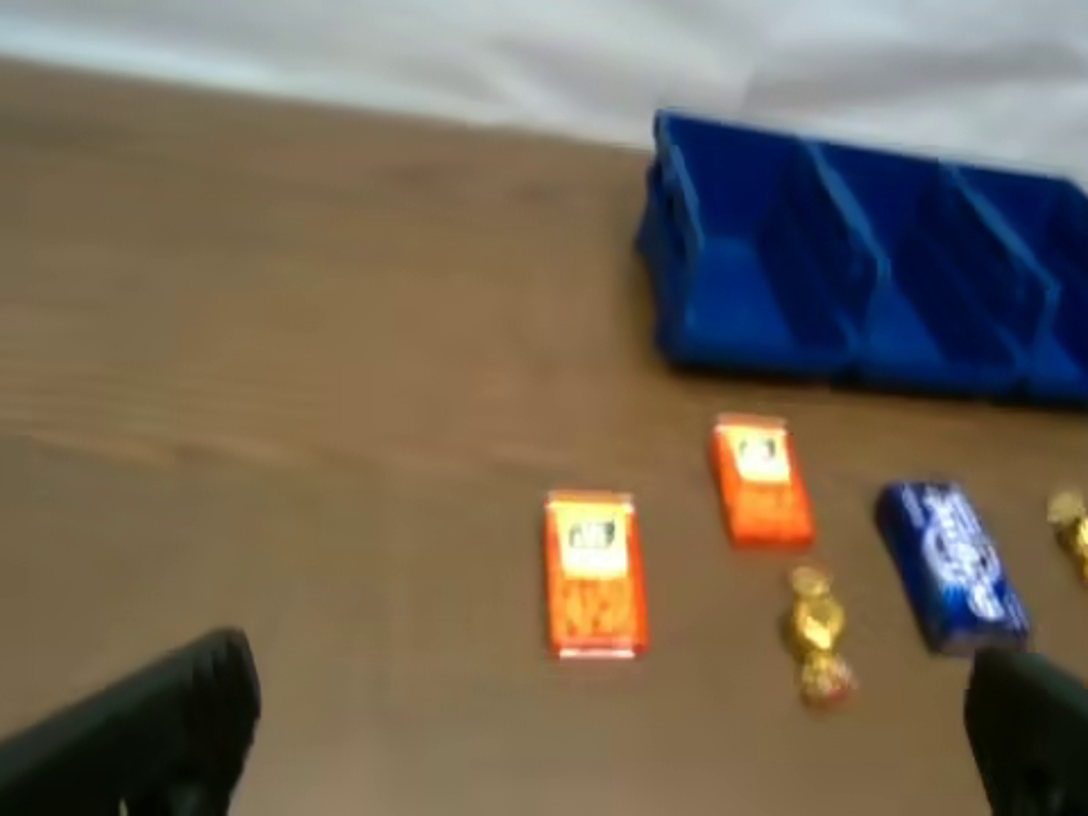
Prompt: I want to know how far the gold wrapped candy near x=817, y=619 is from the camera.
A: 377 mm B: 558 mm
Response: A

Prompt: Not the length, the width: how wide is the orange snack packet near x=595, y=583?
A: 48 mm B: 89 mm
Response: A

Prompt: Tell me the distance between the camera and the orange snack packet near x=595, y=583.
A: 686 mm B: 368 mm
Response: B

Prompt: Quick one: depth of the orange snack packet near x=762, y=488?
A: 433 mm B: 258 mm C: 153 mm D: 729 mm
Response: A

